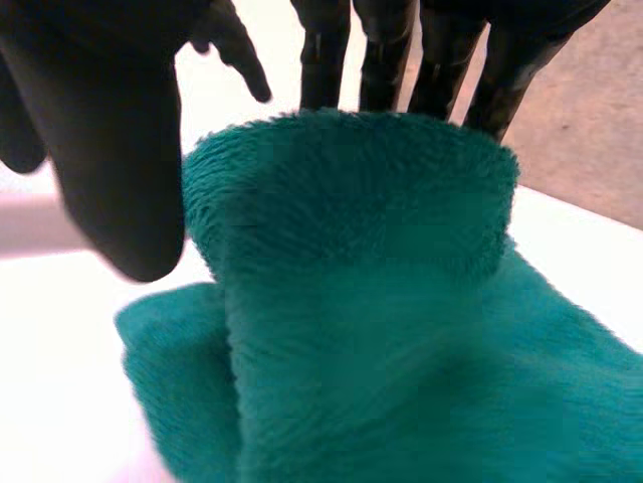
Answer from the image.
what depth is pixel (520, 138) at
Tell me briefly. The depth is 0.636 m.
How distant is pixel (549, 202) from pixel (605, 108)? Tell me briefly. roughly 0.149 m
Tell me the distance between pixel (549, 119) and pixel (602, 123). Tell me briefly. Looks like 0.072 m.
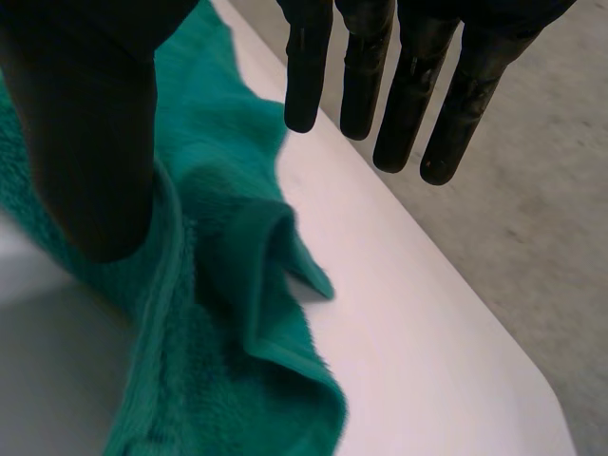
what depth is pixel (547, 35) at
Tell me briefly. The depth is 0.553 m.
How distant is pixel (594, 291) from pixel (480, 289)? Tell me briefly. roughly 0.160 m
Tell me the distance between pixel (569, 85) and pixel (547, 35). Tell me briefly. Looks like 0.081 m.
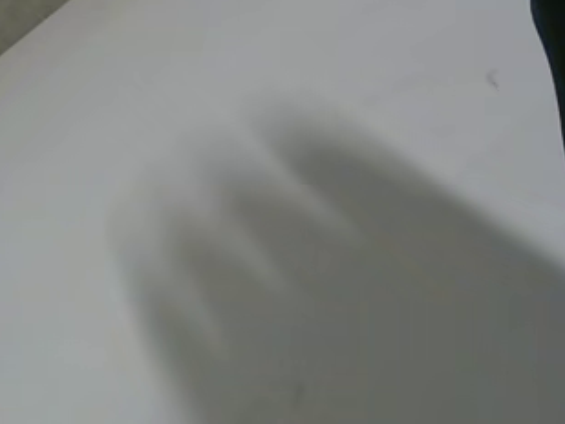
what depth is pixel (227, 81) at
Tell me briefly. The depth is 0.320 m.
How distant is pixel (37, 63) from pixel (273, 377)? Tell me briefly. roughly 0.437 m
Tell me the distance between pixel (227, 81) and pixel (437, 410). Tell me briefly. Looks like 0.202 m.
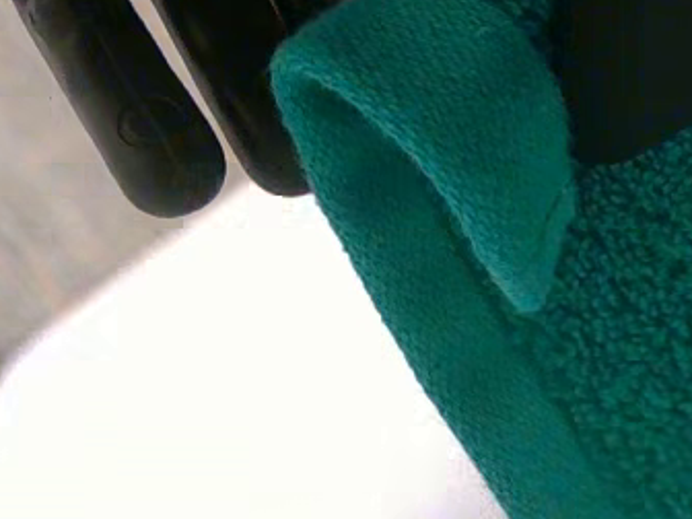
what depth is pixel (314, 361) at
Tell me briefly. The depth is 0.422 m.
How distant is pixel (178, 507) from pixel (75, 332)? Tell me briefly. roughly 0.307 m
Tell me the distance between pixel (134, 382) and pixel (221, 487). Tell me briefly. Looks like 0.164 m.
